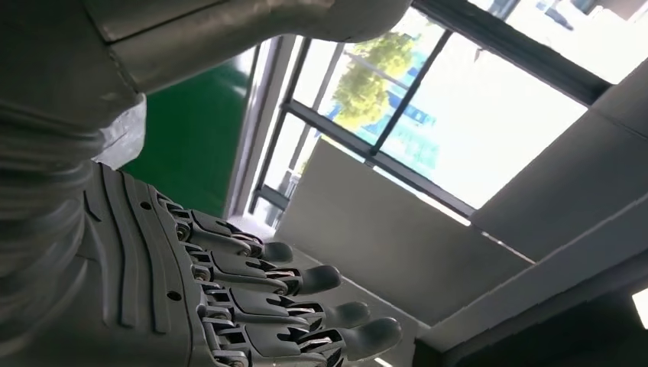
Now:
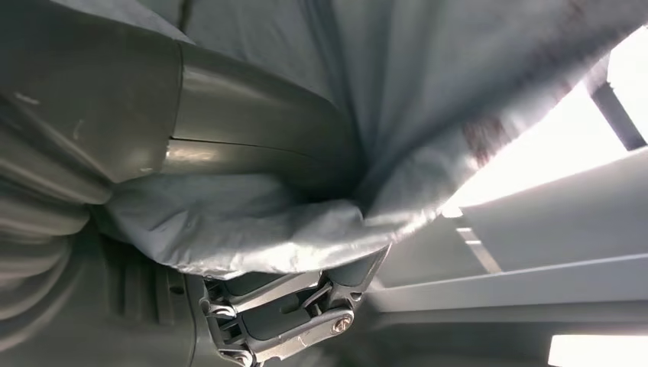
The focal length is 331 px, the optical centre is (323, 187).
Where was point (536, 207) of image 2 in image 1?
[542, 181]
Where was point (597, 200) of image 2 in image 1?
[594, 152]
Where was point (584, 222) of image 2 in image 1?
[593, 177]
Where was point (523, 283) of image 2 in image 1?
[567, 258]
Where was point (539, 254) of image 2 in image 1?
[568, 224]
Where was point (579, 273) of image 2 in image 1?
[615, 227]
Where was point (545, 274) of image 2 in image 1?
[584, 241]
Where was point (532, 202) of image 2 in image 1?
[536, 177]
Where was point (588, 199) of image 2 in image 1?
[585, 154]
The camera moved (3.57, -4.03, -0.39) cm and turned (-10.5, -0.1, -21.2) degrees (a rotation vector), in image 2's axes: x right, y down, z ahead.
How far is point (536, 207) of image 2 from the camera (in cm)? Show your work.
Same point in image 1: (542, 181)
Lens distortion: small
With the camera's turn undone = (542, 181) rotated by (10.5, 0.1, 21.2) degrees = (541, 201)
Parallax in y = 201 - 207 = -6 px, too small to triangulate
Depth by eye ~ 270.7 cm
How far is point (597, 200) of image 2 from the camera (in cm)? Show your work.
Same point in image 1: (594, 152)
Lens distortion: small
With the camera's turn undone = (594, 152) rotated by (10.5, 0.1, 21.2) degrees = (603, 194)
Parallax in x = 603 - 597 = 6 px, too small to triangulate
Depth by eye ~ 240.5 cm
